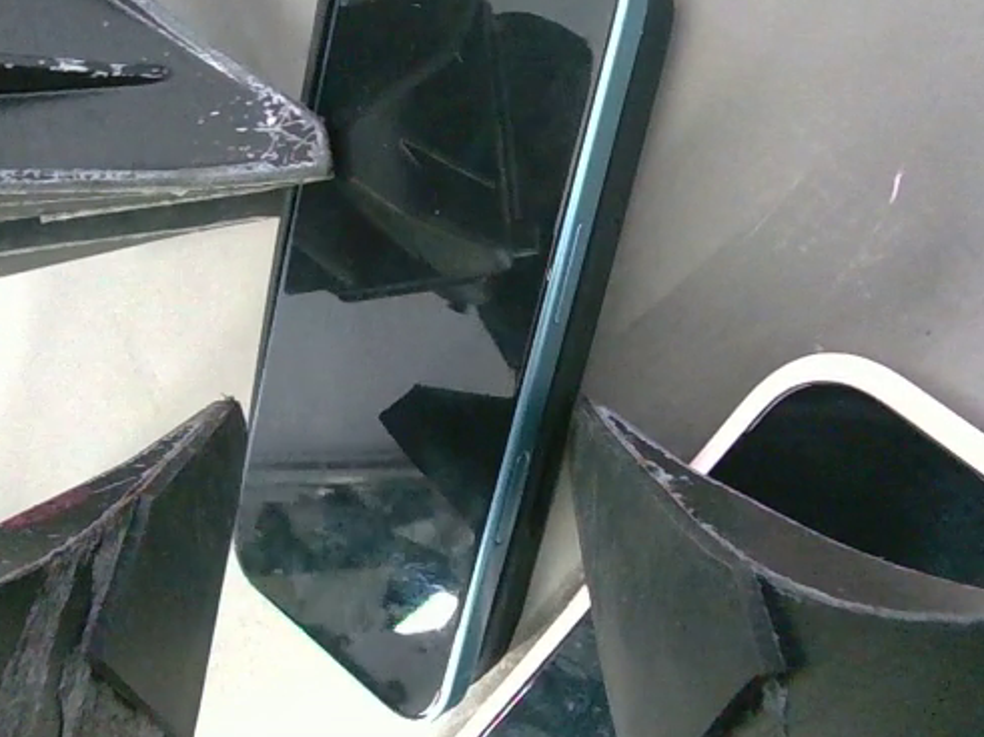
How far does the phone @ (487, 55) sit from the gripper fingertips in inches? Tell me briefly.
Close to 2.7 in.
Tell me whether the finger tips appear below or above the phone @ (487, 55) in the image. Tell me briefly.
In the image, the finger tips are below the phone @ (487, 55).
